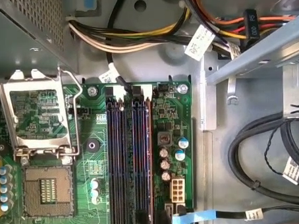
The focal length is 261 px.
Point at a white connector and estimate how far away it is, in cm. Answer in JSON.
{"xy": [177, 189], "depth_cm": 20.2}
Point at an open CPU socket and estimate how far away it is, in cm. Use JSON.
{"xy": [48, 188], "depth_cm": 21.3}
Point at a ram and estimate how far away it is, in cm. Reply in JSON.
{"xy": [151, 175], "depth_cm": 19.4}
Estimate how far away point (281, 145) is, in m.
0.22
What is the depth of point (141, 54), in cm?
21.7
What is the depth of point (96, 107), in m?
0.21
